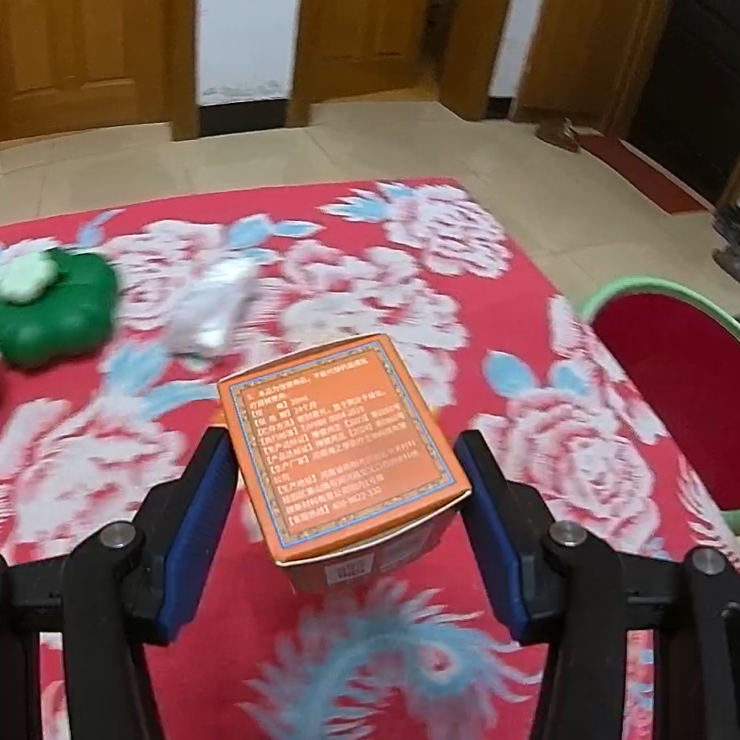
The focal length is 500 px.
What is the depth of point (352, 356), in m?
0.118
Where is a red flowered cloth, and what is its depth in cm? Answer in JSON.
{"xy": [385, 703], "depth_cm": 15.1}
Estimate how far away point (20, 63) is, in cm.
143.3
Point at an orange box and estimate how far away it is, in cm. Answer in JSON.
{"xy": [353, 478], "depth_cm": 9.8}
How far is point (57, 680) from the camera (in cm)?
13.3
